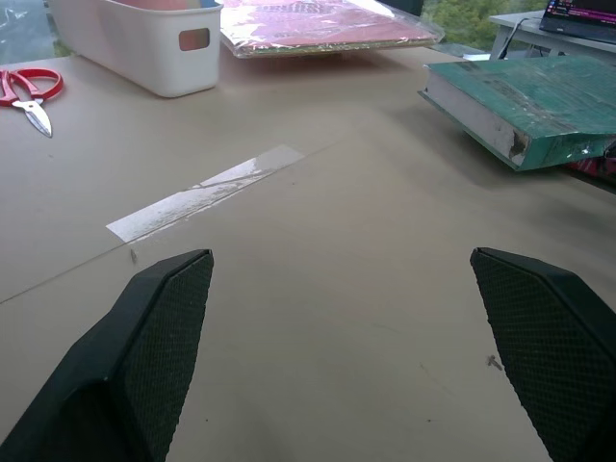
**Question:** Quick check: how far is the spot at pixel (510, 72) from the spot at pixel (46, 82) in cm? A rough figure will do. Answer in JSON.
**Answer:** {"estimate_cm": 50}

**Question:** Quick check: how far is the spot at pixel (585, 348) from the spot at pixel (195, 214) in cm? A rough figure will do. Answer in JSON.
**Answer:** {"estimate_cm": 24}

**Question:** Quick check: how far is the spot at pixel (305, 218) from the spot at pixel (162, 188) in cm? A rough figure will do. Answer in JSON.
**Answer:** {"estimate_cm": 11}

